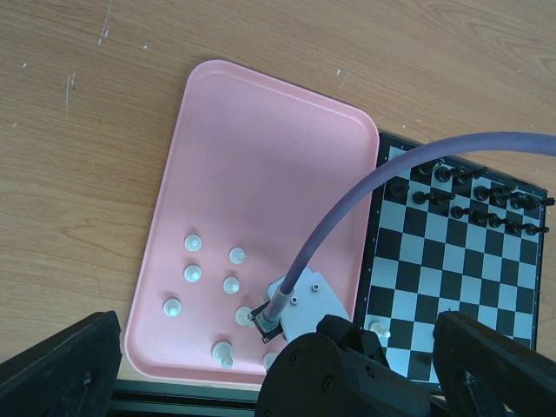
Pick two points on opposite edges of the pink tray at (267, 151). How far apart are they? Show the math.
Physical size ≈ 30.6 cm
Edges: (215, 382), (291, 85)
Size in pixels = √((291 − 215)² + (382 − 85)²) = 307 px
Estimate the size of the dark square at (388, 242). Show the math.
Physical size ≈ 3.2 cm
Edges: (386, 258), (391, 230)
Size in pixels = √((391 − 386)² + (258 − 230)²) = 28 px
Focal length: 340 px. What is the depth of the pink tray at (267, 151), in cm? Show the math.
Depth = focal length × physical size / size in pixels = 340 × 30.6 / 307 = 33.9 cm
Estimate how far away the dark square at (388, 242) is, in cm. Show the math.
Depth = focal length × physical size / size in pixels = 340 × 3.2 / 28 = 38.9 cm
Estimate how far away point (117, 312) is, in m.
0.301
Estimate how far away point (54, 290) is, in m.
0.287
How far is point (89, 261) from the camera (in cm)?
29.7
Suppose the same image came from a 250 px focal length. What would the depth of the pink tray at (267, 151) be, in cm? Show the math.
Depth = focal length × physical size / size in pixels = 250 × 30.6 / 307 = 24.9 cm
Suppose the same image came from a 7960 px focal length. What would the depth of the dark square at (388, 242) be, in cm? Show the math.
Depth = focal length × physical size / size in pixels = 7960 × 3.2 / 28 = 909.7 cm
